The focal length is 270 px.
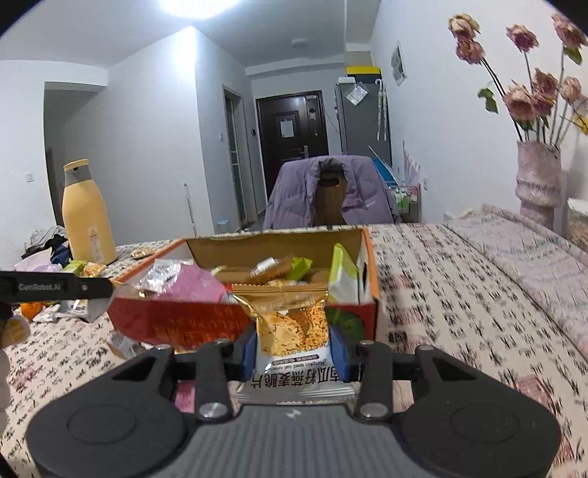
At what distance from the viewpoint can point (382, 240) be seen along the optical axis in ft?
1.86

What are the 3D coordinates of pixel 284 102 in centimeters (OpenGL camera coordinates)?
(-18.5, 280.7, -411.3)

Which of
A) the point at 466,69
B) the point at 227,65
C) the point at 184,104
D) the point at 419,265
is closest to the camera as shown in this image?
the point at 419,265

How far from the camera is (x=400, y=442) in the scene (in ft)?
0.14

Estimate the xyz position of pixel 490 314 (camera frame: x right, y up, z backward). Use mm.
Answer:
(241, -60, -270)

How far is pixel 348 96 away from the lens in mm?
2542

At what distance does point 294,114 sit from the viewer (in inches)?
165.00

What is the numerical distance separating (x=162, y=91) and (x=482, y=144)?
9.805 feet

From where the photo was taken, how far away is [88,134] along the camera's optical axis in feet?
8.27

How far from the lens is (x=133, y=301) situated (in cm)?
26.3

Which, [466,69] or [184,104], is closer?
[466,69]

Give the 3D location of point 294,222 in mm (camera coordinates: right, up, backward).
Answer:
(-2, 193, -1222)

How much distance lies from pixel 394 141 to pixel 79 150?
3950 millimetres

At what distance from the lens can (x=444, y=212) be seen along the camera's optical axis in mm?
1402

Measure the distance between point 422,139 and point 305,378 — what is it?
196.6cm

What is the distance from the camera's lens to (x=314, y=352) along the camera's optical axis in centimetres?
12.1

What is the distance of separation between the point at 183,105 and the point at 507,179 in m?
2.87

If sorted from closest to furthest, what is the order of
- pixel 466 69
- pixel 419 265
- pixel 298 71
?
pixel 419 265
pixel 466 69
pixel 298 71

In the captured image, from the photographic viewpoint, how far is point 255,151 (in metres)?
4.29

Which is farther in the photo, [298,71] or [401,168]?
[298,71]

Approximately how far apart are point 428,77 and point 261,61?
3.48 meters

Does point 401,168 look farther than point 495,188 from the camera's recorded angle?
Yes

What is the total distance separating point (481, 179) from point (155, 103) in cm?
307.9
